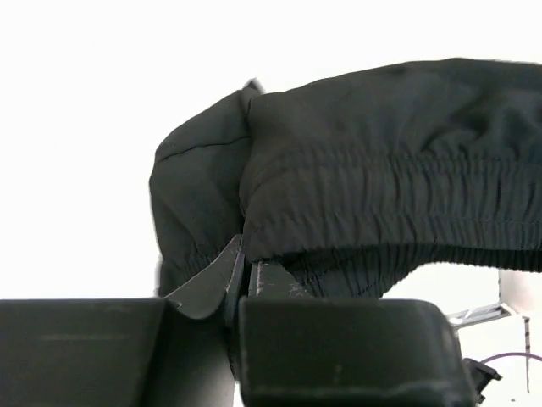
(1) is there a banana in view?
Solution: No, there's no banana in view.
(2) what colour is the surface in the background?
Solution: plain white
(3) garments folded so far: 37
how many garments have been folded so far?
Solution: 37 garments have been folded so far.
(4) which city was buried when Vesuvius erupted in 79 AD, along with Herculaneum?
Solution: Pompeii was buried along with Herculaneum.
(5) Which one is deeper in the image, the surface at <153, 126> or the surface at <303, 53>? Tell me briefly.
Solution: The surface at <303, 53> is further away.
(6) What distance separates the shorts at <381, 195> from the camera, in centimeters? Tell me briefly.
Solution: Roughly 13.5 cm.
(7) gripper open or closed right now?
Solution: It looks closed, or nearly so, with fabric pinched between the fingers.
